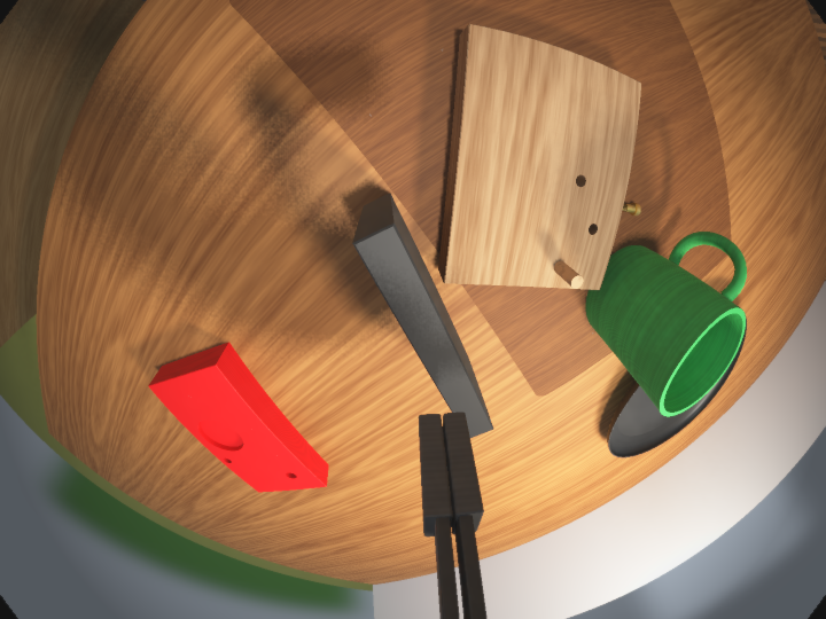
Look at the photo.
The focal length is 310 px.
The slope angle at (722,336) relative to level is 90°.
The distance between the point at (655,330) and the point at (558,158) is 11.3 cm.
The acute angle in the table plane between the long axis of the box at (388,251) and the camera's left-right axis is 66°.
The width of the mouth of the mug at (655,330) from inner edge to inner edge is 7.8 cm.
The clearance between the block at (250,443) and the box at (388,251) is 13.9 cm.
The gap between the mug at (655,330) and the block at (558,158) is 0.8 cm.
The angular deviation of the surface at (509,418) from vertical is 90°.
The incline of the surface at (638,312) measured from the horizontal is 89°.
